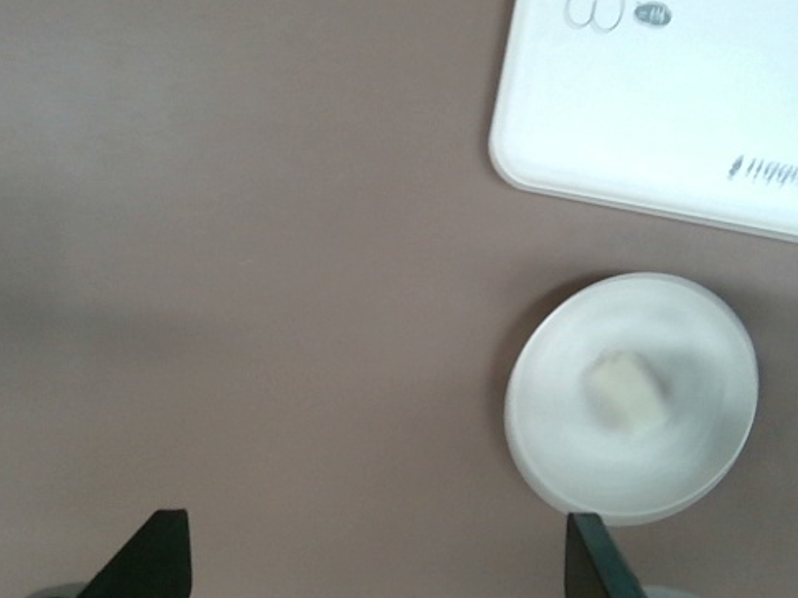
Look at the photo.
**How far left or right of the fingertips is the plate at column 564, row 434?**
Approximately 12.8 cm to the right.

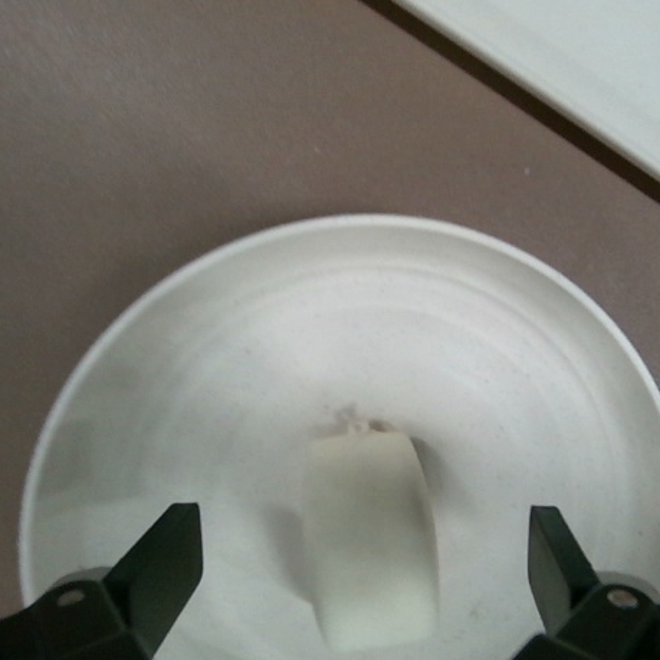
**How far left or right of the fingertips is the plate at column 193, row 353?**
Approximately 5.2 cm to the left.

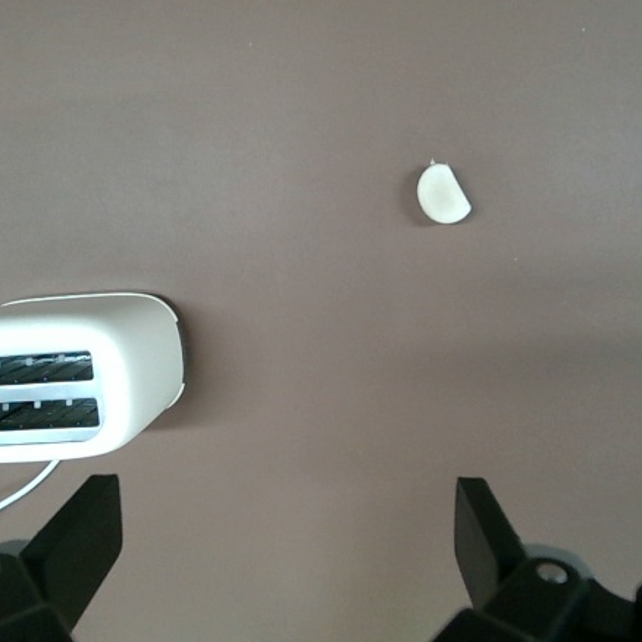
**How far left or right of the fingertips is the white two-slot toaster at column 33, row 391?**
Approximately 25.3 cm to the left.

